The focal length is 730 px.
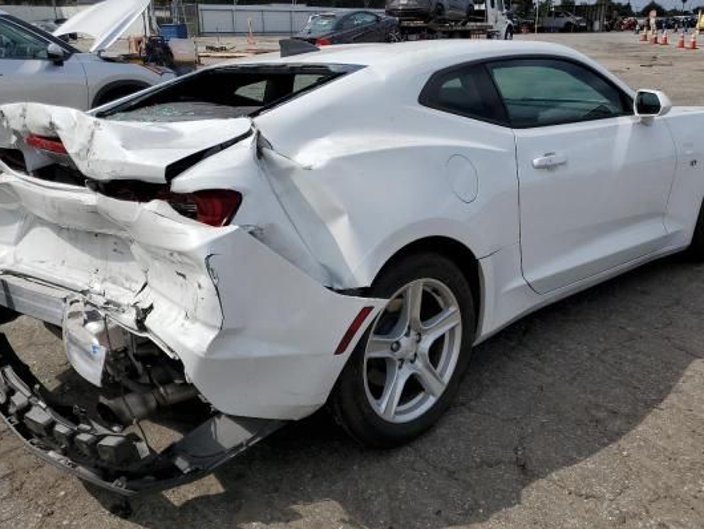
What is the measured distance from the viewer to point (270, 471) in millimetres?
2800

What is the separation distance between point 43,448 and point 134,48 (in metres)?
16.0

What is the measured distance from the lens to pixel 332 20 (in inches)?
811

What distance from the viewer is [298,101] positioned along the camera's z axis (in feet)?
8.88

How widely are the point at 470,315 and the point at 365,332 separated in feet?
2.04

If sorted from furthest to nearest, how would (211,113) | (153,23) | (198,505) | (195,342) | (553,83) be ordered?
(153,23) → (553,83) → (211,113) → (198,505) → (195,342)

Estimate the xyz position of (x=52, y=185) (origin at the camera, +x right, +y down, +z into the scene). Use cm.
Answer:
(-112, -30, 272)

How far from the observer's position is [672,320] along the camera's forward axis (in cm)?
406

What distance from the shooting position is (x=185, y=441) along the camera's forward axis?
2.41 m

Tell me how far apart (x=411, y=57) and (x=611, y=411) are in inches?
68.1

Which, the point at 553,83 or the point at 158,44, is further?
the point at 158,44

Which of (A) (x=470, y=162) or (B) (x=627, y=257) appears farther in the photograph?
(B) (x=627, y=257)

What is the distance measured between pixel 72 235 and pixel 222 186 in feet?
2.66

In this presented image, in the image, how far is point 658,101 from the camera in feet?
13.1

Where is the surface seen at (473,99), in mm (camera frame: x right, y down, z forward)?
(532, -724, 3203)

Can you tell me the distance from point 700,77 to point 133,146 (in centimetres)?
1817

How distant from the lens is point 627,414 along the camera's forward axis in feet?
10.3

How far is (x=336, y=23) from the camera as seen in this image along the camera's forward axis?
20.6m

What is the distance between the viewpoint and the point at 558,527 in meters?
2.48

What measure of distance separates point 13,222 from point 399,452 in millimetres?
1813

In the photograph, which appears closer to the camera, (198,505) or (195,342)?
(195,342)

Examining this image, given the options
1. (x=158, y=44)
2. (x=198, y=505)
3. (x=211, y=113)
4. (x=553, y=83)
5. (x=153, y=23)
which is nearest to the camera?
(x=198, y=505)

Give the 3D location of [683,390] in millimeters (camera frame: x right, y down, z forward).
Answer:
(1487, 563, 3335)
